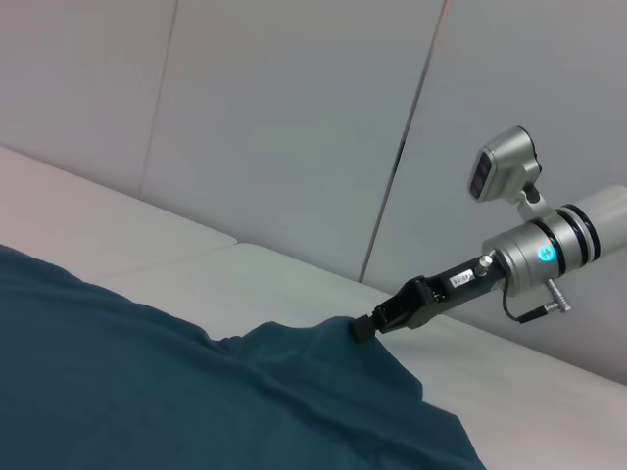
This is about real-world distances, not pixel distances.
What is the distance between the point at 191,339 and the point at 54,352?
0.351ft

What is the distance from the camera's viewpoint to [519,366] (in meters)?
0.697

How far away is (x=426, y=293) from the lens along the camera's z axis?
52.9cm

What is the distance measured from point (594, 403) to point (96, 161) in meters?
0.805

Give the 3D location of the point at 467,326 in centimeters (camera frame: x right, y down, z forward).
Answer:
(21.2, 11.6, 79.3)

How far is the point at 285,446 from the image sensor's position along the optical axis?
0.401 meters

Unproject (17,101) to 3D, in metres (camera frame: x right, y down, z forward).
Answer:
(-0.497, -0.237, 1.034)

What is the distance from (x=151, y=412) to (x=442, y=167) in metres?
0.537

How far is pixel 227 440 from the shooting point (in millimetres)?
390

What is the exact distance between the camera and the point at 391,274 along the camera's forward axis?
0.844 meters

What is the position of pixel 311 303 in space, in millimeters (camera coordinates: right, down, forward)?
(4, 77, 714)

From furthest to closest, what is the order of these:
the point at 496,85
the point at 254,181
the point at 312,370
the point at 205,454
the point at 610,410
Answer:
1. the point at 254,181
2. the point at 496,85
3. the point at 610,410
4. the point at 312,370
5. the point at 205,454

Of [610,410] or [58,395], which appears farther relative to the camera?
[610,410]

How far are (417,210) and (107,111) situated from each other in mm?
528

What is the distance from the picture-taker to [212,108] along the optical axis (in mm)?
910

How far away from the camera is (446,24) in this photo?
2.550 feet

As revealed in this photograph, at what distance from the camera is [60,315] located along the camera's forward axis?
500mm

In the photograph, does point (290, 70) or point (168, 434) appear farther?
point (290, 70)

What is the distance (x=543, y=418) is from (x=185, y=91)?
2.199 ft

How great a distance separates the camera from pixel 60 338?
46.4cm

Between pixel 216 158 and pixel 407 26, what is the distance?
1.106ft

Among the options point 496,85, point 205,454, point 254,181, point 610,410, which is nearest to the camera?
point 205,454
